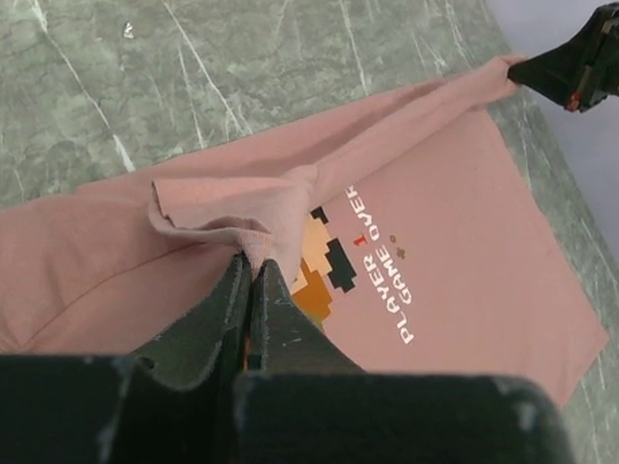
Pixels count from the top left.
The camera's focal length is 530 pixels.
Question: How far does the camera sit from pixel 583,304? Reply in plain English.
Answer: In this image, the depth of pixel 583,304 is roughly 0.656 meters.

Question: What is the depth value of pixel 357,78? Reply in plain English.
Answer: The estimated depth of pixel 357,78 from the camera is 0.512 meters.

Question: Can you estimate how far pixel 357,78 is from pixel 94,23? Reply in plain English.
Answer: The distance from pixel 94,23 to pixel 357,78 is 0.256 meters.

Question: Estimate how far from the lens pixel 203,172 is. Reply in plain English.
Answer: From the viewpoint of this photo, pixel 203,172 is 0.357 meters away.

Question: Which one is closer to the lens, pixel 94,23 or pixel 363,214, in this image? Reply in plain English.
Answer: The nearer to the camera, of pixel 94,23 and pixel 363,214, is pixel 94,23.

